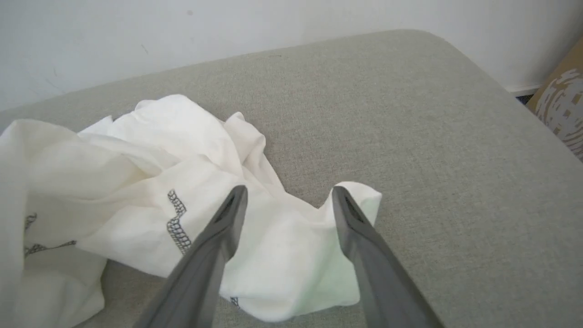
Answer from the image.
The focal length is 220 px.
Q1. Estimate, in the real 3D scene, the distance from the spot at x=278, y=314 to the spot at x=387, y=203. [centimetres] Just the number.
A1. 12

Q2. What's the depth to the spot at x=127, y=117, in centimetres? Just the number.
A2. 24

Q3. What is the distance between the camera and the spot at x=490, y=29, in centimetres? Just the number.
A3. 52

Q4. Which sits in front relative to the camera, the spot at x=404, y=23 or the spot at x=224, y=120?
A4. spot at x=224, y=120

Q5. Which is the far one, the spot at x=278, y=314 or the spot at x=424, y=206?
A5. spot at x=424, y=206

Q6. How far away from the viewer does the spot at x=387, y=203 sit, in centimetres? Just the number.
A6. 18

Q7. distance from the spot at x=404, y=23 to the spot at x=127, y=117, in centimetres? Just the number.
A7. 57

